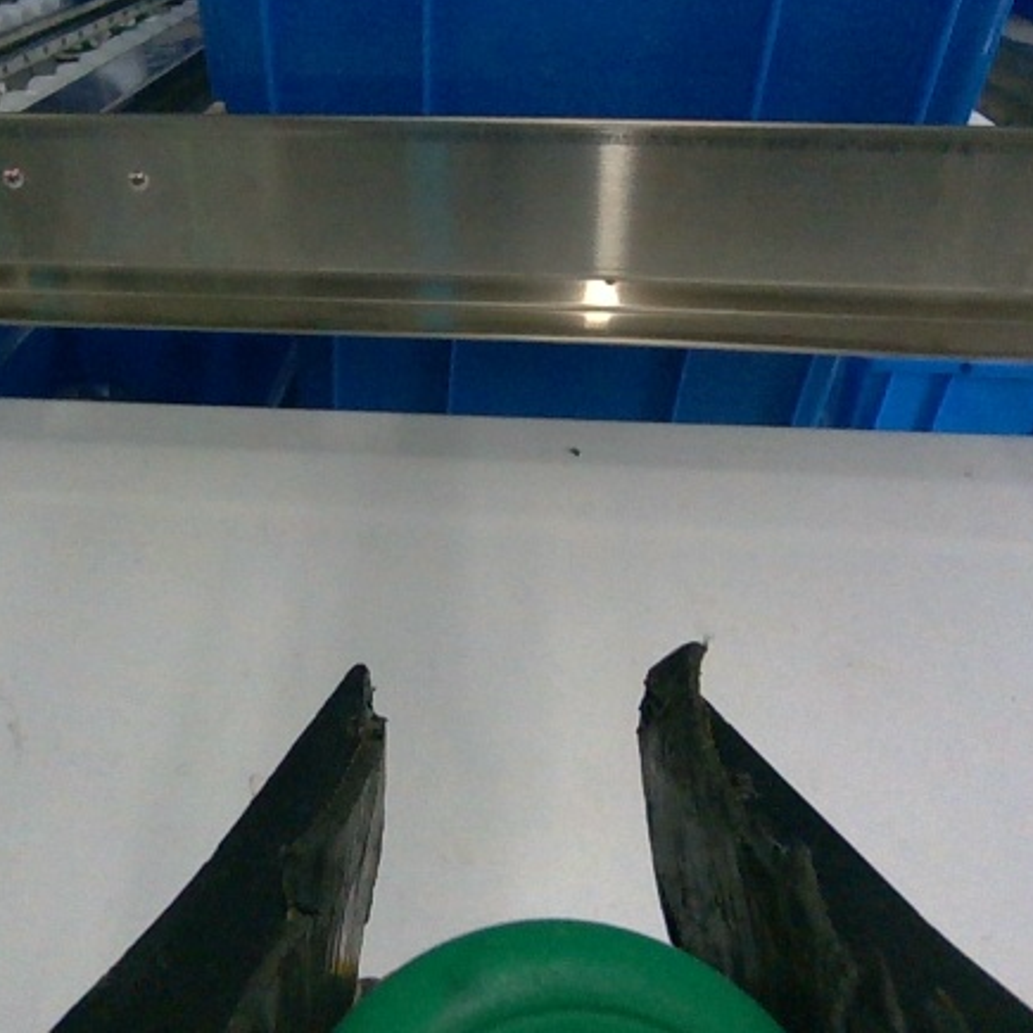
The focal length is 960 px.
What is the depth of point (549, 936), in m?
0.074
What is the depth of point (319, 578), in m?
0.439
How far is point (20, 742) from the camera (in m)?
0.382
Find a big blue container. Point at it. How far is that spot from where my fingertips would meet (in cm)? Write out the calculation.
Where the fingertips would meet: pixel (504, 698), depth ≈ 10.1 cm
Big blue container: pixel (625, 5), depth ≈ 36.6 cm
Ahead = object depth - fingertip depth = 36.6 - 10.1 = 26.5 cm
Right of the fingertips ≈ 7.1 cm
Down from the fingertips ≈ -20.7 cm
Straight-line distance = √(ahead² + right² + down²) = √(26.5² + 7.1² + (-20.7)²) = 34.4 cm
